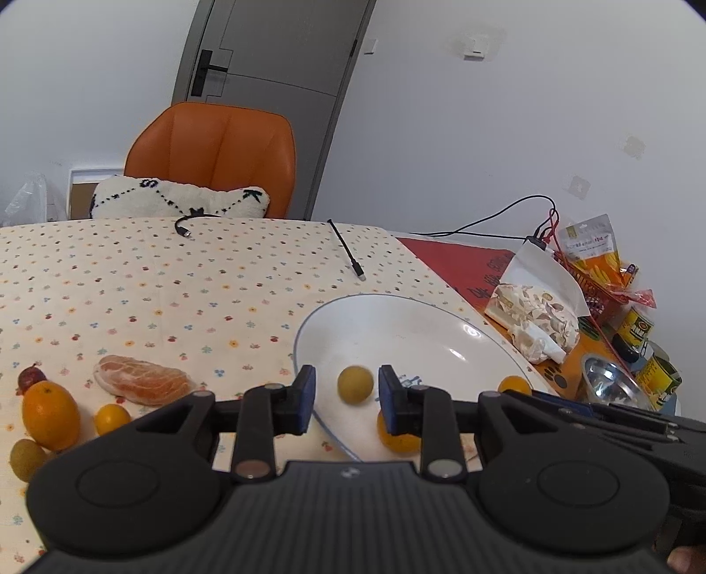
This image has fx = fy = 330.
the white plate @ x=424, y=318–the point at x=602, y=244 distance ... 596 mm
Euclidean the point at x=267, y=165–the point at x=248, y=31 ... 1009 mm
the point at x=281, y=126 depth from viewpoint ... 767 mm
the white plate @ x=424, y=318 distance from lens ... 315 mm
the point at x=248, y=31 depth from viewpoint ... 1116 mm
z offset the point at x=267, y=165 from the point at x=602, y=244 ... 184 mm
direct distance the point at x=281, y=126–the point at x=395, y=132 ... 657 mm
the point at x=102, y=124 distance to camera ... 1031 mm
